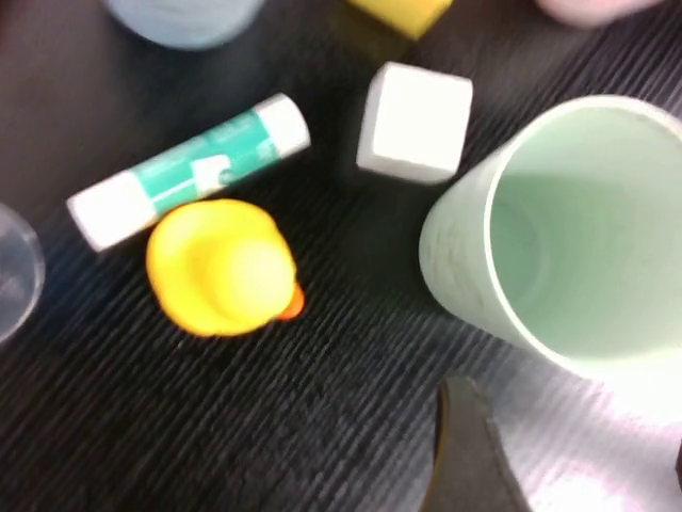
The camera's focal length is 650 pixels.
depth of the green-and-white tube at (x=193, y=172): 22.6 cm
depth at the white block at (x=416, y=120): 23.0 cm
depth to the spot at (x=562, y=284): 24.4 cm
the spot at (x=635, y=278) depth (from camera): 20.7 cm
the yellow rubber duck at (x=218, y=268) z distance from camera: 20.4 cm
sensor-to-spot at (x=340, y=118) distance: 25.7 cm
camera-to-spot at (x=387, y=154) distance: 23.0 cm
